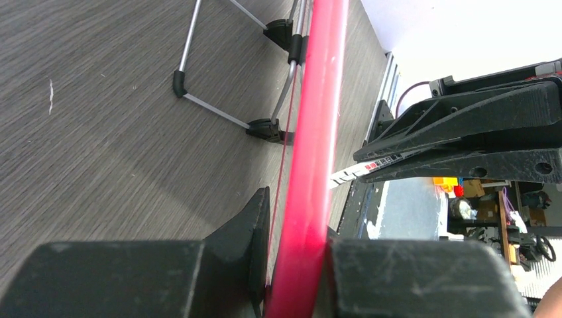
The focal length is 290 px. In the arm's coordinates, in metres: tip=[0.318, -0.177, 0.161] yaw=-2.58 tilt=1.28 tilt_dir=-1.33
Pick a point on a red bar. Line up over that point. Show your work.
Red bar: pixel (311, 175)
Spot straight below the gripper: (153, 212)
Error right in the image: about -0.053 m (as if seen from straight overhead; perspective puts the point's pixel right of the landing spot)
Error up in the image: about -0.008 m (as if seen from straight overhead; perspective puts the point's pixel above the landing spot)
Image right, in the arm's axes = (cos(yaw), sin(yaw)) = (cos(-2.58), sin(-2.58)) = (-0.846, -0.533)
Image up, in the arm's axes = (-sin(yaw), cos(yaw)) = (0.533, -0.846)
Move = error right * image right + error up * image up = -0.053 * (-0.846, -0.533) + (-0.008) * (0.533, -0.846) = (0.041, 0.035) m
New position = tip + move = (0.318, -0.177) + (0.041, 0.035) = (0.359, -0.142) m
Distance to move = sqrt(0.041^2 + 0.035^2) = 0.054 m
Lined up already (within 0.02 m)? 0.054 >= 0.02, so no
